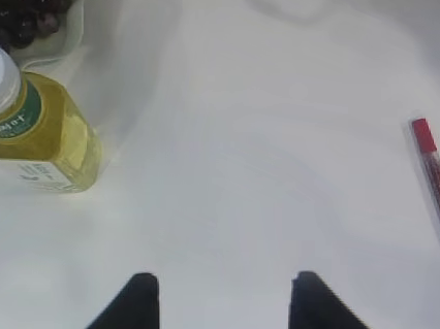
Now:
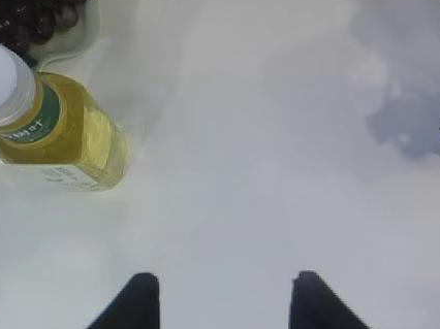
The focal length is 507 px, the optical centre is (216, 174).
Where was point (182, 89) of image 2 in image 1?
[158, 98]
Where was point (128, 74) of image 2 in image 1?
[106, 82]
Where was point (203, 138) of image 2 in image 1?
[177, 146]
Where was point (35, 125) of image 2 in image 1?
[17, 119]
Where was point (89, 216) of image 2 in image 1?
[61, 217]
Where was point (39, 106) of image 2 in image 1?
[22, 102]
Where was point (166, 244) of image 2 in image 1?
[136, 247]
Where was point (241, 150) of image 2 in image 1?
[212, 158]
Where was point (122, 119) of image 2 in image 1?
[98, 124]
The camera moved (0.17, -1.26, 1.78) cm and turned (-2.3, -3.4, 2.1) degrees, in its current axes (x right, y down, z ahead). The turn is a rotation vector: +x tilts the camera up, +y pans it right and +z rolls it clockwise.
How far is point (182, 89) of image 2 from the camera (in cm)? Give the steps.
Match in image 1: (158, 98)
Lens distortion: small
With the camera's turn undone = (158, 98) rotated by (2.3, 3.4, -2.1) degrees = (185, 79)
Disparity in y = 79 - 89 = -10 px
Pixels from centre = 79 - 174 = -95 px
Depth = (focal length · move down - pixels from centre · move ahead) / disparity = (507 · (-1.26) - (-95) · 1.78) / (-10) = (-638.82 - (-169.1)) / (-10) = -469.72 / (-10) = 47.0 cm
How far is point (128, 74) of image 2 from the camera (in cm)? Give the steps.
Match in image 1: (106, 82)
Lens distortion: small
With the camera's turn undone = (106, 82) rotated by (2.3, 3.4, -2.1) degrees = (133, 66)
Disparity in y = 66 - 74 = -8 px, too small to triangulate
Estimated depth ≈ 46.7 cm
